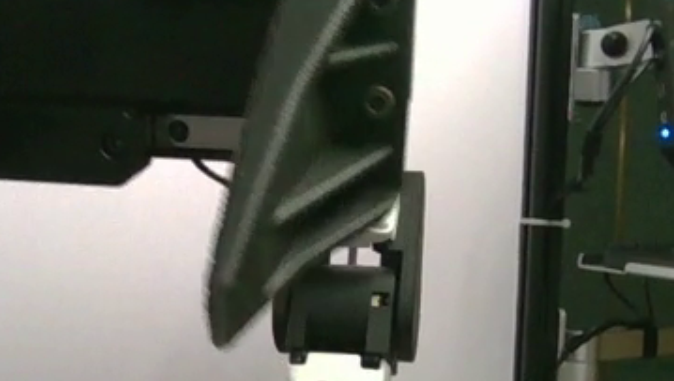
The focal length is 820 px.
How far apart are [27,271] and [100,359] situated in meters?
0.11

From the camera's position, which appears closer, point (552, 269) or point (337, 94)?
point (337, 94)

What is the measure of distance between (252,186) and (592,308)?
730 millimetres

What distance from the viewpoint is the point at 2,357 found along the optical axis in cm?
72.8

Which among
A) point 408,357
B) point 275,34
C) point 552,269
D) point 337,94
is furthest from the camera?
point 552,269

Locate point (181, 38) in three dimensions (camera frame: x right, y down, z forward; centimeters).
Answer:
(-3.8, -3.6, 19.8)

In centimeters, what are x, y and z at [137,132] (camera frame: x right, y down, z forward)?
(-5.0, -1.4, 20.2)

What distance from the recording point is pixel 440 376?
0.80m

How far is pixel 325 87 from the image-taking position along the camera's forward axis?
0.17 m

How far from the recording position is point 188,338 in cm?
75.6

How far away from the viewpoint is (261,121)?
144 mm

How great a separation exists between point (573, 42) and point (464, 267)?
0.748 ft

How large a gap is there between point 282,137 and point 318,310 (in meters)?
0.38

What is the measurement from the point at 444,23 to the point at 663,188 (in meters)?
1.95

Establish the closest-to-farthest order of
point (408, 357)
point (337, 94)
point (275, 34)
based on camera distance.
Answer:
point (275, 34) < point (337, 94) < point (408, 357)

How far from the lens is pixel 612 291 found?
0.83 metres

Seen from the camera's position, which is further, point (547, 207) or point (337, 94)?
point (547, 207)

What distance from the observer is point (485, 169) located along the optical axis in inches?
31.75

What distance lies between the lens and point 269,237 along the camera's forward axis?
146 mm

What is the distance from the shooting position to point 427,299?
0.80 meters

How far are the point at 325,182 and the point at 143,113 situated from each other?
0.211 feet

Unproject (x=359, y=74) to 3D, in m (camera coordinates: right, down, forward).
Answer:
(0.004, -0.024, 0.180)
